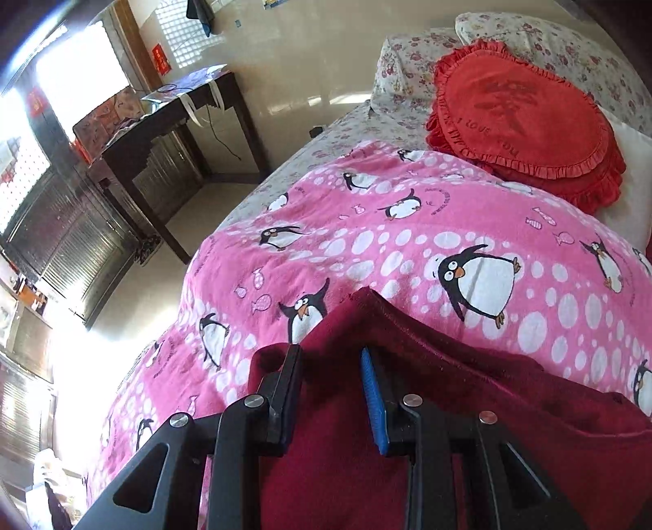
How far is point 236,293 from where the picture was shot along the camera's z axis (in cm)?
20.8

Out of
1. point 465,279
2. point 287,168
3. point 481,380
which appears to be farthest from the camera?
point 287,168

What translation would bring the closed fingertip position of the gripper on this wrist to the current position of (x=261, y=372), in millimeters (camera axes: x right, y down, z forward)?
(-39, 11, 6)

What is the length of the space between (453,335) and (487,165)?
35.9 centimetres

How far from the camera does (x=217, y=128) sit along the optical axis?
133.5 cm

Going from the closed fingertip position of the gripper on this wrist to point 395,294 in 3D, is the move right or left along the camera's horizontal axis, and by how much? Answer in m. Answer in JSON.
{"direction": "right", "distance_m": 0.042}

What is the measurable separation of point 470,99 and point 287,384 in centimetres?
53.2

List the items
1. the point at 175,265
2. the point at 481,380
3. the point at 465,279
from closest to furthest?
the point at 481,380 → the point at 465,279 → the point at 175,265

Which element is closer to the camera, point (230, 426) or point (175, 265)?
point (230, 426)

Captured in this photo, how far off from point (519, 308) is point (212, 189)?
2094 millimetres

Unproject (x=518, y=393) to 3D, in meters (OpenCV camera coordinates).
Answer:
(0.094, 0.051, 0.090)

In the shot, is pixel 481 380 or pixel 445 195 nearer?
pixel 481 380

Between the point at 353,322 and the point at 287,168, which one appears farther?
the point at 287,168

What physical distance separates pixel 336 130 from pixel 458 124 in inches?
12.15

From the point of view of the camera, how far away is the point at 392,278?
163mm

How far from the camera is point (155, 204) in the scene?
5.263 feet

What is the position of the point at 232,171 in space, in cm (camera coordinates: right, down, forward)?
(-74.0, -91.9, 169.7)

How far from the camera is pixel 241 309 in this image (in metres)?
0.201

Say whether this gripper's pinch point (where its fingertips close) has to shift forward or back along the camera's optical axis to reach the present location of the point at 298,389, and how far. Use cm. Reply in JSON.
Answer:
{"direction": "back", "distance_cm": 3.7}

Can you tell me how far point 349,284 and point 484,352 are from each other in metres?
0.101

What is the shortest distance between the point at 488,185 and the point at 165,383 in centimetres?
36.8

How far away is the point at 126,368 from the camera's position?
99.2 cm

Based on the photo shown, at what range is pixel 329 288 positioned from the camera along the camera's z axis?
0.174 meters

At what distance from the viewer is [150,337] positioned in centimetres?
105.9

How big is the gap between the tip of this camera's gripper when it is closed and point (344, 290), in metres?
0.058

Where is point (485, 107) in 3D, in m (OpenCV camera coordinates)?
(0.282, -0.325, 0.294)

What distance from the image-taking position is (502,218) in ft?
0.470
